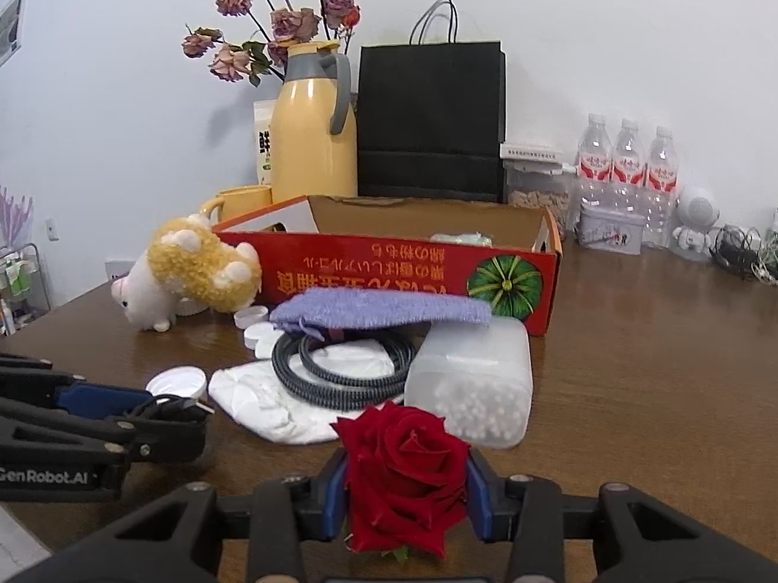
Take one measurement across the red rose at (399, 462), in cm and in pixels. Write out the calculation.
Actual span ≈ 4.6 cm
Edges: (395, 549), (402, 406)
Span in pixels = √((402 − 395)² + (549 − 406)²) = 143 px
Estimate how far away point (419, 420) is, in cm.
13.9
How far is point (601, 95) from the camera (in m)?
0.629
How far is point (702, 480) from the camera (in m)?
0.194
